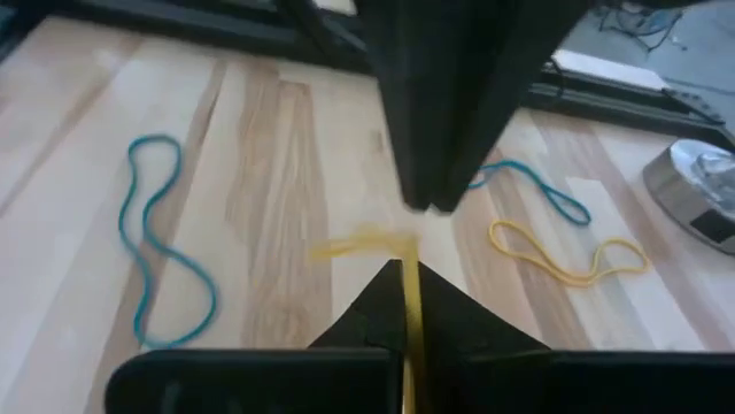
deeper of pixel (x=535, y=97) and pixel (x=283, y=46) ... Pixel (x=535, y=97).
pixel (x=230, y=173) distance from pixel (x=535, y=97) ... 0.329 meters.
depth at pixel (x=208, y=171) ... 0.245 meters.
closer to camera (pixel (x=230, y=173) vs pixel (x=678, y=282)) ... Pixel (x=230, y=173).
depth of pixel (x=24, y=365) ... 0.157 meters.
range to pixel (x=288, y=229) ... 0.234 meters.
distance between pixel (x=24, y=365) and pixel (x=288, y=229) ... 0.133 meters.
